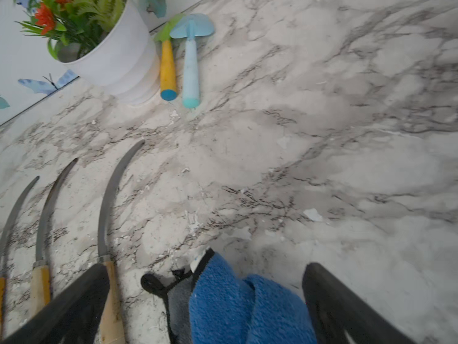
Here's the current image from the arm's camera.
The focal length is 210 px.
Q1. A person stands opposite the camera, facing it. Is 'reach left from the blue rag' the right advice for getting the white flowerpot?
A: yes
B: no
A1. B

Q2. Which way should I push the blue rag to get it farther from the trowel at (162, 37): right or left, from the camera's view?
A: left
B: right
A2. B

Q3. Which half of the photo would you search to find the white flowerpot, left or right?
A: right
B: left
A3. B

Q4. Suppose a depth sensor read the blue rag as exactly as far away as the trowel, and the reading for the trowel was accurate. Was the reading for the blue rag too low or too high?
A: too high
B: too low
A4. A

